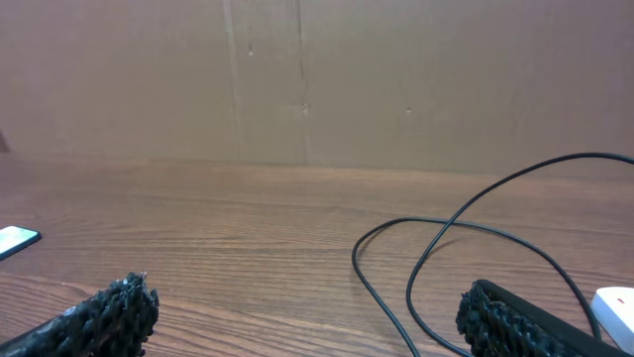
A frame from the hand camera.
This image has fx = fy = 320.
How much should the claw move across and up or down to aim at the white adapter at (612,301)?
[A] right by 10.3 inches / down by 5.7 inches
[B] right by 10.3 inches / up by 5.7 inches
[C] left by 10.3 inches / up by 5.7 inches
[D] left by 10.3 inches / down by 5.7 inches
[A] right by 10.3 inches / down by 5.7 inches
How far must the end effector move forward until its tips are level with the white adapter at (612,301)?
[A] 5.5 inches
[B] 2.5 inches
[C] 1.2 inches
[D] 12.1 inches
[A] 5.5 inches
